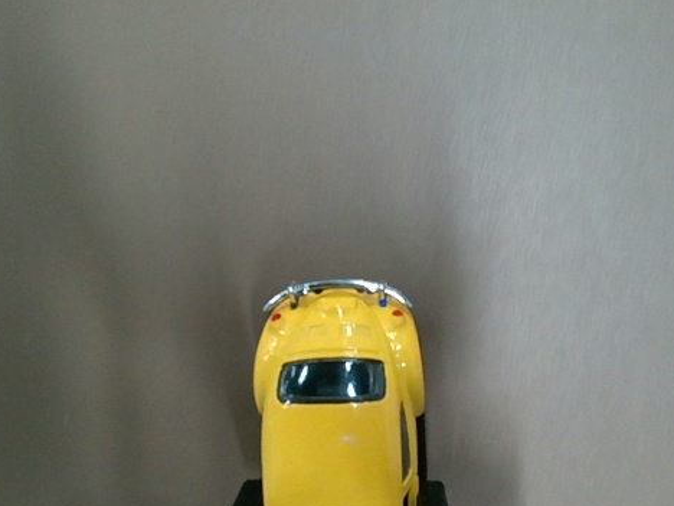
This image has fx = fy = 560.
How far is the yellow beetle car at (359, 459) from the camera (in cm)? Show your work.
True size ~ 3.8 cm
Endpoints: (262, 459), (418, 459)
Size in pixels = 418 - 262 = 156 px
Distance = focal length * true size / size in pixels = 560 * 3.8 / 156 = 13.6 cm
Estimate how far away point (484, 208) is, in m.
0.156
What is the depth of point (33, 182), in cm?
16.3
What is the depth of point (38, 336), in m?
0.167
